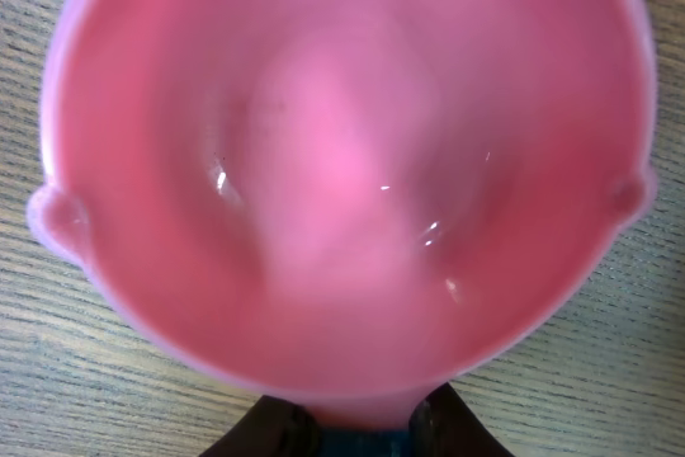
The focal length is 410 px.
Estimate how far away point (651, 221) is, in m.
0.098
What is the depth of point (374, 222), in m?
0.091
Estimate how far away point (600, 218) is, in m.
0.094
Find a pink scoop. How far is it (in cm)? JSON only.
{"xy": [341, 202], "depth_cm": 8.9}
